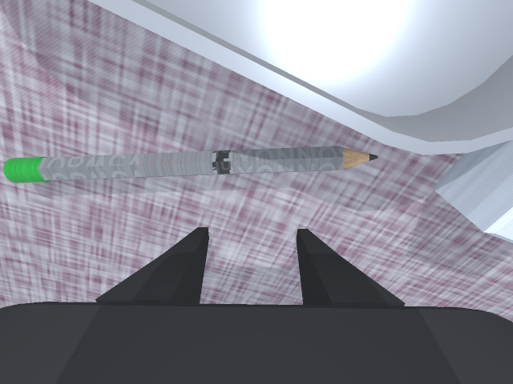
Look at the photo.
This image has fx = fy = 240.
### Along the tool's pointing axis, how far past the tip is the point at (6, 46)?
0.2 in

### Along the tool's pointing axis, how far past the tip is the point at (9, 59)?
0.2 in

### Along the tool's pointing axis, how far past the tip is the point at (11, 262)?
0.2 in

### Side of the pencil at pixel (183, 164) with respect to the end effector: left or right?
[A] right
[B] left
[B] left

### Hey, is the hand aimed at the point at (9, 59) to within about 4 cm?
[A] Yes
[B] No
[B] No

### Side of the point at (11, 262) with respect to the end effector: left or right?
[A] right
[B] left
[B] left

